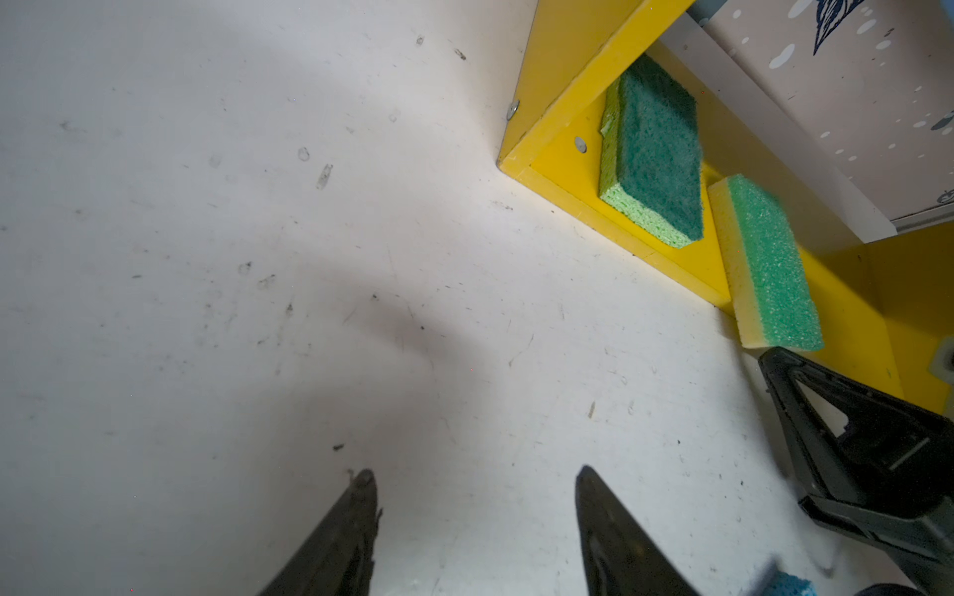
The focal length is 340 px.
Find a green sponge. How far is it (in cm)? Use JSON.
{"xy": [651, 160], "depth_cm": 19.2}
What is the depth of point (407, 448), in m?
0.12
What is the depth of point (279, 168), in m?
0.13
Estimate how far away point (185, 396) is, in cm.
9.8
